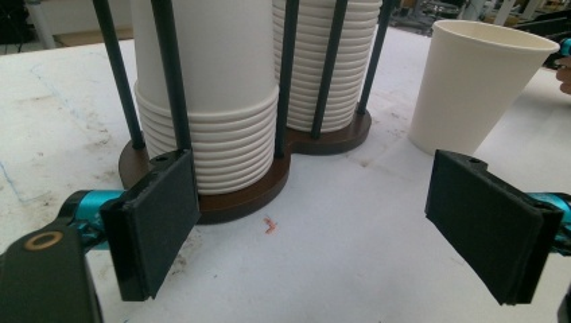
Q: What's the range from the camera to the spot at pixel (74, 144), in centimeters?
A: approximately 20.4 centimeters
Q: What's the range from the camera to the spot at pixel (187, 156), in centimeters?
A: approximately 9.6 centimeters
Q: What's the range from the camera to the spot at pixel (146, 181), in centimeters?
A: approximately 7.6 centimeters
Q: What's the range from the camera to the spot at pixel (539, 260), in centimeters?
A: approximately 6.6 centimeters
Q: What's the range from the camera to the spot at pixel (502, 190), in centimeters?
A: approximately 7.3 centimeters
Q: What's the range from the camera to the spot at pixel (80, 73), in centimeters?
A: approximately 29.9 centimeters
